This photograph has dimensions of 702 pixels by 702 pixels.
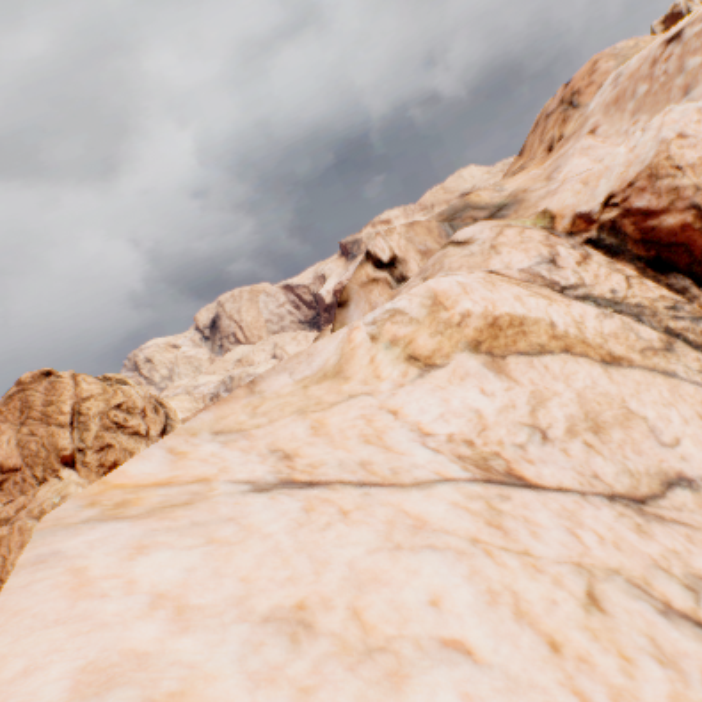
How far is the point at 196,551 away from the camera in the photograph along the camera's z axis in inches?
172

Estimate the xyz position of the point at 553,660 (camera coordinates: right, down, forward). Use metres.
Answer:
(1.35, 2.05, 3.74)

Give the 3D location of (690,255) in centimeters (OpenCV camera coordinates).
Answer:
(721, -203, 1186)

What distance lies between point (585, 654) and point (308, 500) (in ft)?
8.44

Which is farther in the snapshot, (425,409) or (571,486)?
(425,409)

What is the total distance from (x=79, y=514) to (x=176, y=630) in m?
1.97

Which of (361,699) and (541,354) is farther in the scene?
(541,354)

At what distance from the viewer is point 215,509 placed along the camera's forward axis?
5.05 m

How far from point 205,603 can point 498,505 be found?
3.03 metres

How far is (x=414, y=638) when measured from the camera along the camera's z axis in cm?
357

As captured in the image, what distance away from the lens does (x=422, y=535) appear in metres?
4.79

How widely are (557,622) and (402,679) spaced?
149 cm

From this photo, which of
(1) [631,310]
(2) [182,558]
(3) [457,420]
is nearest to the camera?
(2) [182,558]

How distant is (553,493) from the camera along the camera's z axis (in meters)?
6.24

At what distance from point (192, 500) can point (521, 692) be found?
3135mm

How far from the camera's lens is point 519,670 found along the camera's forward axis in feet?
11.7

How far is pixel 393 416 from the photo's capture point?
755 centimetres

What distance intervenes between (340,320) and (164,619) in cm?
1510

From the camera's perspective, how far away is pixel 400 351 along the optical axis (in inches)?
345

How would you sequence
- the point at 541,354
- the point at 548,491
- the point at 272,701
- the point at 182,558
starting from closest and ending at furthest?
1. the point at 272,701
2. the point at 182,558
3. the point at 548,491
4. the point at 541,354

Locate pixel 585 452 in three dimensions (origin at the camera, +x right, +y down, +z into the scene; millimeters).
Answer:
(3073, 1328, 7348)

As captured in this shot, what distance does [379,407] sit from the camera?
7.74 m

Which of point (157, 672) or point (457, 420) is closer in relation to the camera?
point (157, 672)
